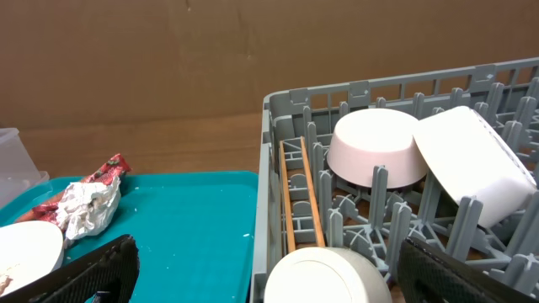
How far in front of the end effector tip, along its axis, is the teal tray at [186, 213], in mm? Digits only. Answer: 228
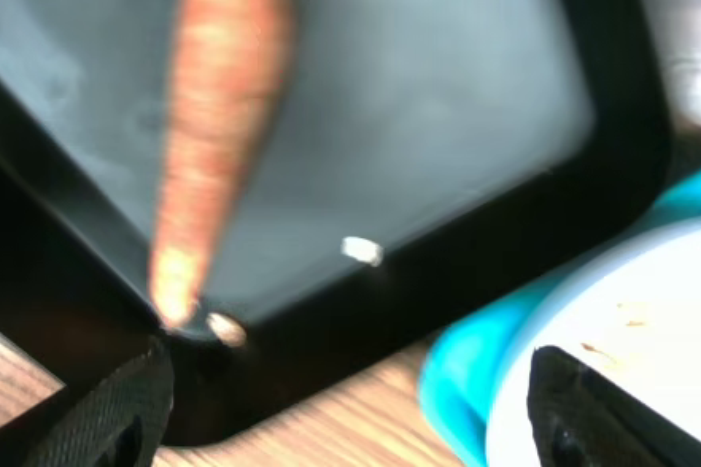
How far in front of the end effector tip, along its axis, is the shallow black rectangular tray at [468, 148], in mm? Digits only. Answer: 89
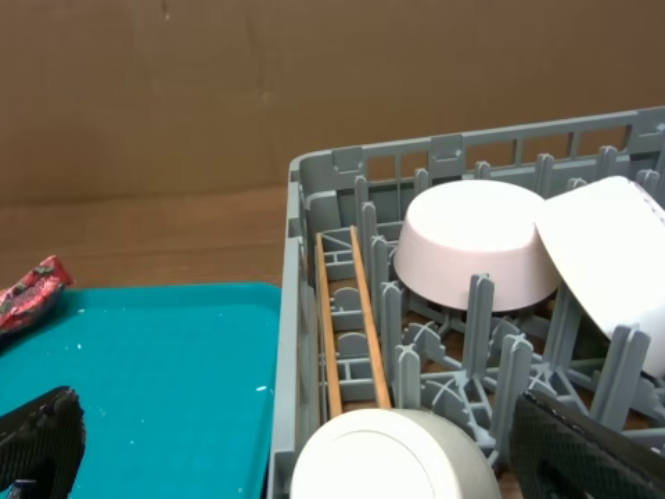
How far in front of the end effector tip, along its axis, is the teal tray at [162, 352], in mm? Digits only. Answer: 227
